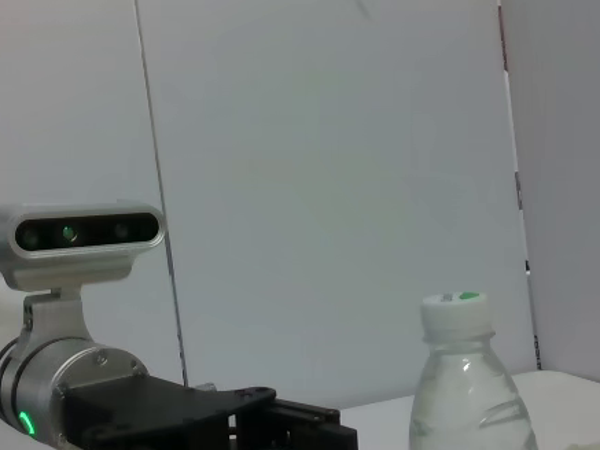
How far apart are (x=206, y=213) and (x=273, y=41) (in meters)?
0.19

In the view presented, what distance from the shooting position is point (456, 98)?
0.92 m

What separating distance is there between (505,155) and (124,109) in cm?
42.5

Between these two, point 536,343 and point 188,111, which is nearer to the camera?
point 188,111

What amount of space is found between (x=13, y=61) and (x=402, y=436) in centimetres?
50.1

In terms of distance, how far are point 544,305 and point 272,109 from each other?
1.242 feet

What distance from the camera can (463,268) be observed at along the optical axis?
92.9 centimetres

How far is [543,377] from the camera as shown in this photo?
0.93 metres

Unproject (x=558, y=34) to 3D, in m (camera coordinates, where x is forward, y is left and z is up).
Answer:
(0.846, -0.261, 0.192)

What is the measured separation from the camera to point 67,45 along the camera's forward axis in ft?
2.59

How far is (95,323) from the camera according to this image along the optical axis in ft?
2.67

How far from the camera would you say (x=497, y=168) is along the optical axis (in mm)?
936

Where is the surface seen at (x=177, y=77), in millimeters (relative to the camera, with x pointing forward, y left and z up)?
(823, 121, 146)

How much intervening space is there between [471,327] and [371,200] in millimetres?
519

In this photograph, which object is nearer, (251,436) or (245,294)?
(251,436)

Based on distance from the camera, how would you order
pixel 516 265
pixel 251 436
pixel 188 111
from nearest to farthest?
pixel 251 436
pixel 188 111
pixel 516 265

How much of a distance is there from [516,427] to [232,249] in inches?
19.83

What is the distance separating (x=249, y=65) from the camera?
84.5 centimetres

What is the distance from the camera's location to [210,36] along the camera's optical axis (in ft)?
2.73

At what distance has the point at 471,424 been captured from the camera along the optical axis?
0.37 metres

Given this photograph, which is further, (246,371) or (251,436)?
(246,371)

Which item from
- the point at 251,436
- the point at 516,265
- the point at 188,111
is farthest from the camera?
the point at 516,265

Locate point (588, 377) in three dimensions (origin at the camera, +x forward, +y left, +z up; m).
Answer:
(0.888, -0.306, -0.163)
